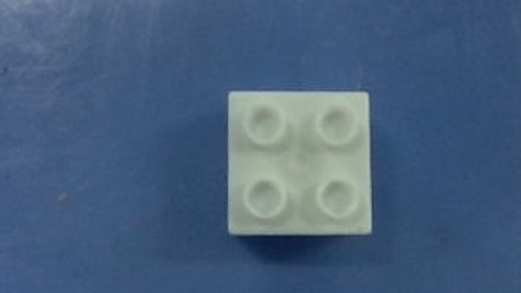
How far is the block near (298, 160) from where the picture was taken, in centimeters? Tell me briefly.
Along the camera's viewing axis, the block near (298, 160) is 15.6 cm out.
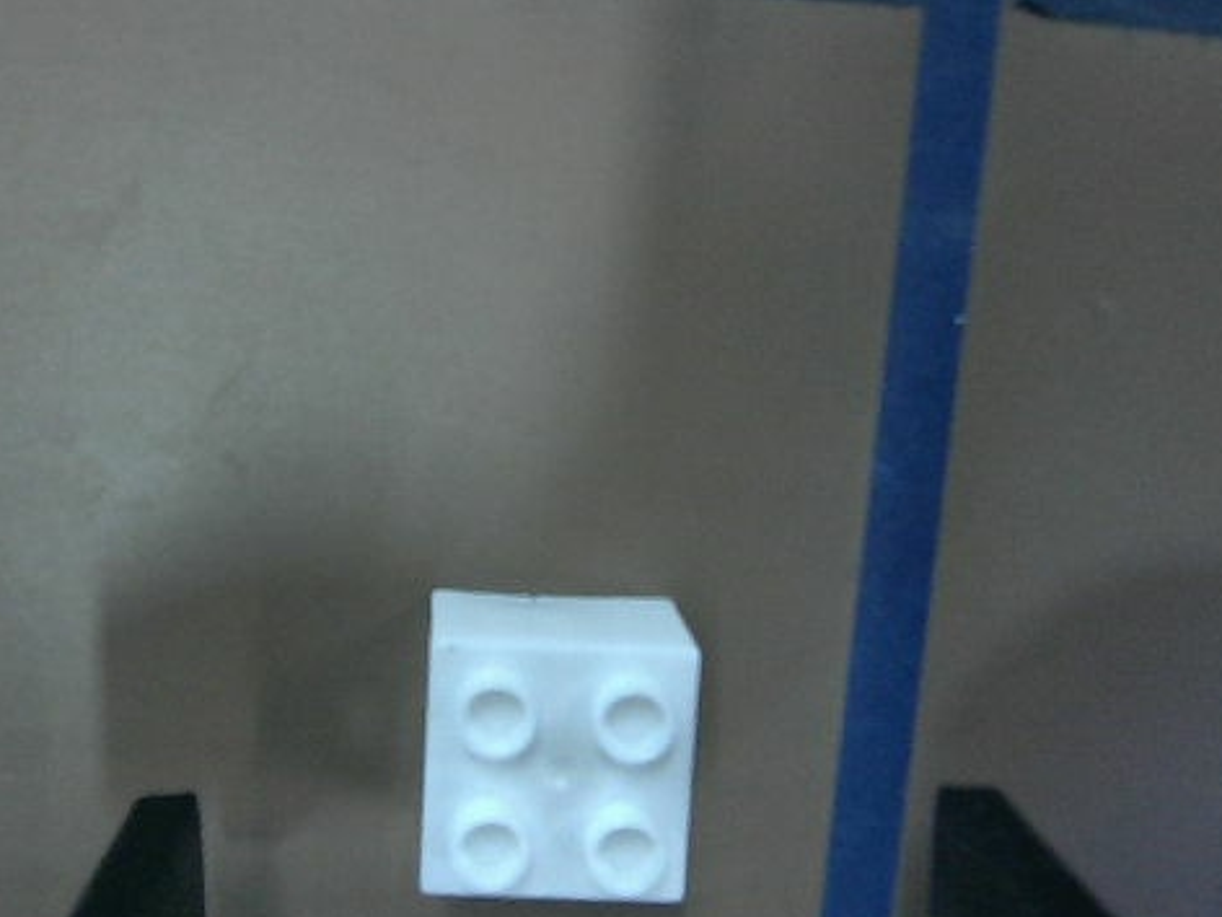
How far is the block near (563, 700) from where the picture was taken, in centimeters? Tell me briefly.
Along the camera's viewing axis, the block near (563, 700) is 14.4 cm out.
